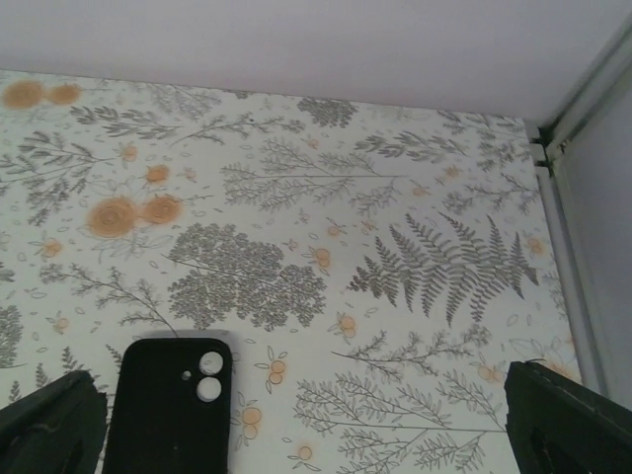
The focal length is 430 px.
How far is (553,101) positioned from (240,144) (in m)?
0.309

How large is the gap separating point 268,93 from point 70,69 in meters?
0.205

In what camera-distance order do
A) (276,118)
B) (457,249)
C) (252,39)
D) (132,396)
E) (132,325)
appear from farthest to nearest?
(276,118) → (252,39) → (457,249) → (132,325) → (132,396)

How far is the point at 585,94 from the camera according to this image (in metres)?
0.404

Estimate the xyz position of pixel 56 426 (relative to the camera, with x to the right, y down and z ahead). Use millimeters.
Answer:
(-51, 37, 80)

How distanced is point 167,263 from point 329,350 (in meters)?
0.144

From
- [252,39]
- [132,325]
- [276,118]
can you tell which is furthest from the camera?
[276,118]

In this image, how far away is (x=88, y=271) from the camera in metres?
0.323

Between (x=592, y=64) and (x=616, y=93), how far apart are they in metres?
0.035

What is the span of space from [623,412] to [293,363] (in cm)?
25.5

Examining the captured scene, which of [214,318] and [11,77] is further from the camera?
[11,77]

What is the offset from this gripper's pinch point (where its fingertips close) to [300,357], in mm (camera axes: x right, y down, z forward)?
(-9, 52, 210)

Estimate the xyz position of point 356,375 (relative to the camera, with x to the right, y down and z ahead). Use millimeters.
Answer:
(29, 99, 302)

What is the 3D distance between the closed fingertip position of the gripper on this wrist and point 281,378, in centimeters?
21.3

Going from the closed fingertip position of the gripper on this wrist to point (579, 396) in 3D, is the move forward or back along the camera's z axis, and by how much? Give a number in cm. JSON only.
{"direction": "back", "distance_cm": 2.6}

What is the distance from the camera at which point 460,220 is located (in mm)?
373

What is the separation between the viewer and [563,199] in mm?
407

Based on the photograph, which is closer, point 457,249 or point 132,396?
point 132,396

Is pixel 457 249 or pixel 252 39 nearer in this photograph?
pixel 457 249

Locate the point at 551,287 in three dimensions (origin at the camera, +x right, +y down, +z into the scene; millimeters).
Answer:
(190, 41, 348)

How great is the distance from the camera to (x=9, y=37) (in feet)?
1.294

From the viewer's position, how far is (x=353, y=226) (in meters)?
0.361

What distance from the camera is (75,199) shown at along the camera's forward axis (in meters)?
0.353

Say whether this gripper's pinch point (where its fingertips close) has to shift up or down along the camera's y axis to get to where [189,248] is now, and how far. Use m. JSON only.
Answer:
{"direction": "up", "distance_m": 0.026}

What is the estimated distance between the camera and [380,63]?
0.400 m

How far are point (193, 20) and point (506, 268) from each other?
0.343m

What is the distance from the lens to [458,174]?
0.398 metres
